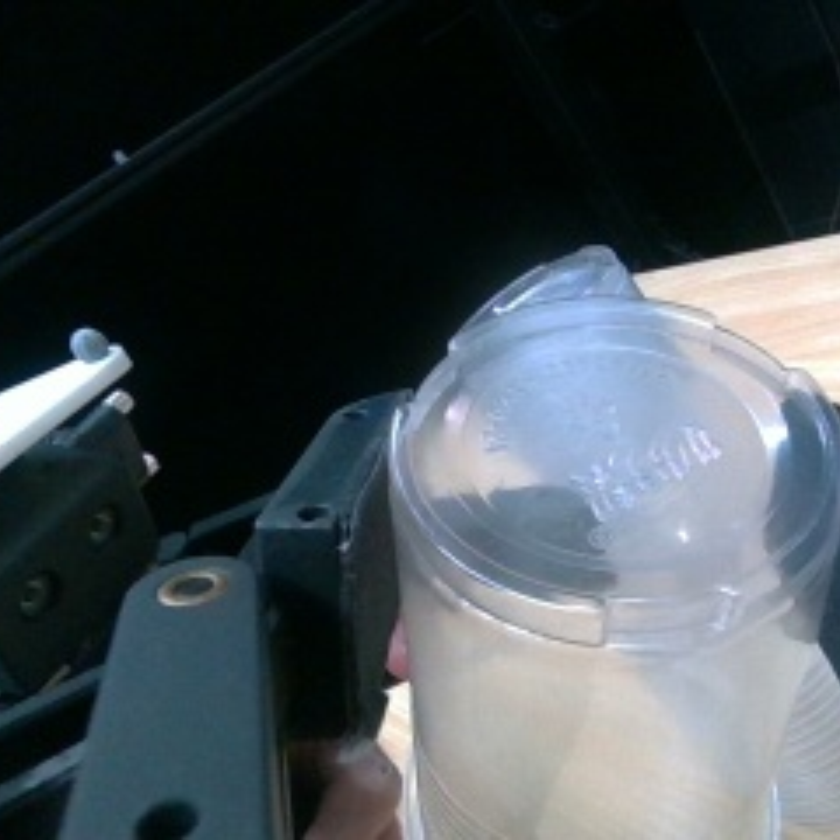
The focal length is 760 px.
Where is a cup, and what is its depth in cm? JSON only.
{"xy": [621, 470], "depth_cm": 8.6}
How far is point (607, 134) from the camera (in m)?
1.54
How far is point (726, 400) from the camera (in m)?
0.09
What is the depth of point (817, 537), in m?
0.08
